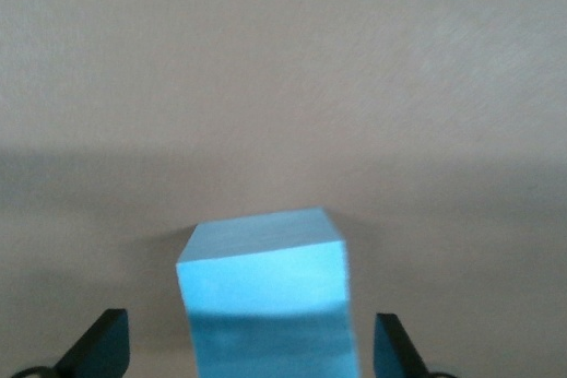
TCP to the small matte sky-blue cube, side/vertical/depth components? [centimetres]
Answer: Right 0.6 centimetres, up 2.9 centimetres, back 1.5 centimetres.
